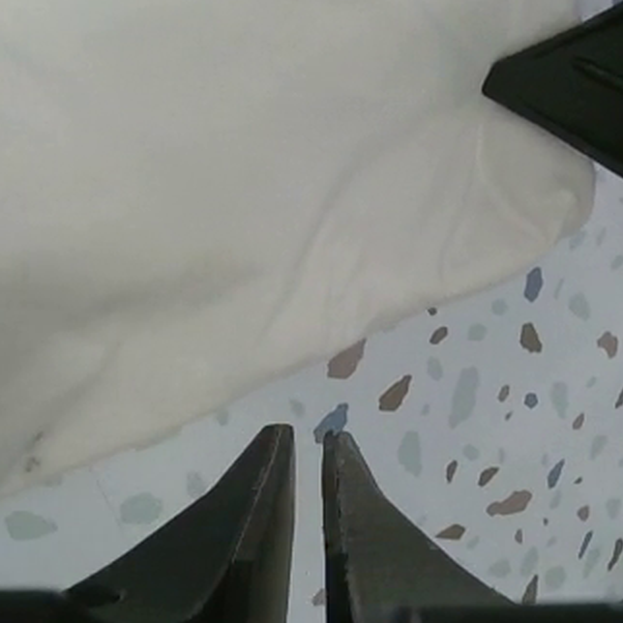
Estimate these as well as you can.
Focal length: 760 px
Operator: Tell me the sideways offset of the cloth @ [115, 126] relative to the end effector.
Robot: It's 5.9 centimeters left.
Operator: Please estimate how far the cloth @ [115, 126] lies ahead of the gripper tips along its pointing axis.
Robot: Something like 10.7 centimeters.
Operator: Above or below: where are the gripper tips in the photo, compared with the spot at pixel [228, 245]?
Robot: In the photo, the gripper tips are below the spot at pixel [228, 245].
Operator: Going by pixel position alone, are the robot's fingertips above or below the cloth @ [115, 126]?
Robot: The robot's fingertips appear below the cloth @ [115, 126] in the image.
